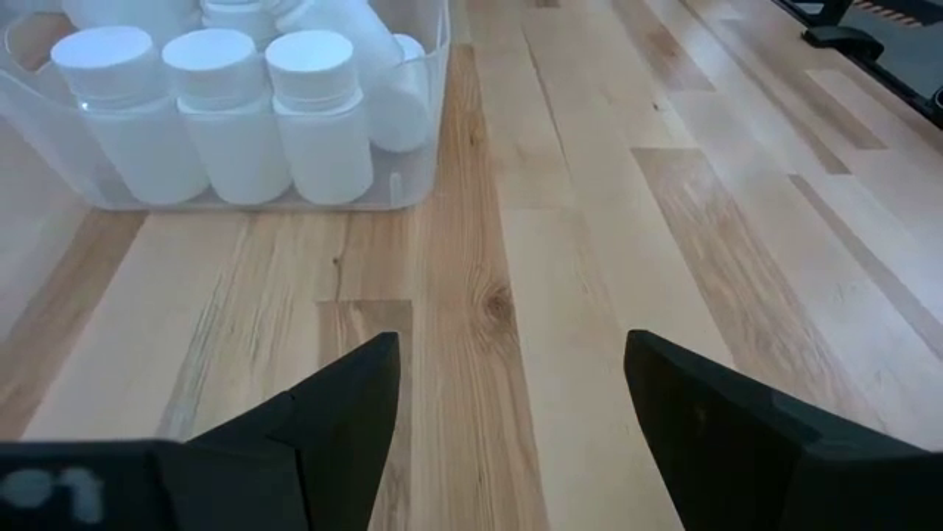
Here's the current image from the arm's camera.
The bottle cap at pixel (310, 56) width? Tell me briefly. About 3.3 cm across.
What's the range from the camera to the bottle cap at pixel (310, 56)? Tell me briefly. It's roughly 19.2 cm from the lens.
